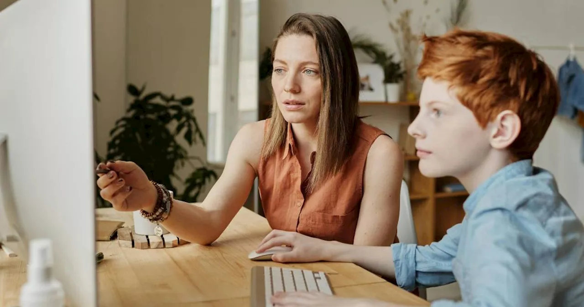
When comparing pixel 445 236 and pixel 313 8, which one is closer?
pixel 445 236

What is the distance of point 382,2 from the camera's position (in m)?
4.18

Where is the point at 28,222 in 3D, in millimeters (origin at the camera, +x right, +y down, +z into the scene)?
(-333, 87, 747)

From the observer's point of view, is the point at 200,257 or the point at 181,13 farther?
the point at 181,13

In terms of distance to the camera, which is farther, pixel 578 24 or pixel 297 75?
pixel 578 24

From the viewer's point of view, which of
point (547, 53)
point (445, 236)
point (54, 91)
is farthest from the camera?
point (547, 53)

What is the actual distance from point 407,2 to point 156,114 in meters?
2.05

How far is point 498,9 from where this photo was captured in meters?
4.64

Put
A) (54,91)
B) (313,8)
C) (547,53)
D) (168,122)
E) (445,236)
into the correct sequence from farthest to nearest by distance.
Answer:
(547,53) → (313,8) → (168,122) → (445,236) → (54,91)

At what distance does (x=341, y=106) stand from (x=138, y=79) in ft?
7.14

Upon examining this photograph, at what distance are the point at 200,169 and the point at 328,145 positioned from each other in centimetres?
197

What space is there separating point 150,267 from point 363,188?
1.98 feet

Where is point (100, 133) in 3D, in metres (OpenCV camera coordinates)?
(-1.09, -0.12, 3.37)

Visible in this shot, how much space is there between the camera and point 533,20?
189 inches

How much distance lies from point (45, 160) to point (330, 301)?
46cm

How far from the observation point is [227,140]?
3574mm

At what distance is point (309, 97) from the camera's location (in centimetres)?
150

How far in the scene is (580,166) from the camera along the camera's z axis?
5.04m

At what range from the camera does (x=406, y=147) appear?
13.6 feet

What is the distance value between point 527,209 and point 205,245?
2.65 feet

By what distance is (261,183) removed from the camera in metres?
1.64

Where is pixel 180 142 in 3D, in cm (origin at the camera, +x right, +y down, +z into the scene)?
(-67, -6, 354)

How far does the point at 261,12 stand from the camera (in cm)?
376
